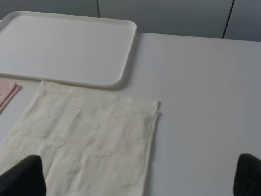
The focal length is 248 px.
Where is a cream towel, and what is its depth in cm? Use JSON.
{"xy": [90, 139], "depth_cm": 43.7}
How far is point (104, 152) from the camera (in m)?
0.419
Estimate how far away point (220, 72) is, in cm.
56.0
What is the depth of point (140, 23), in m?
0.785
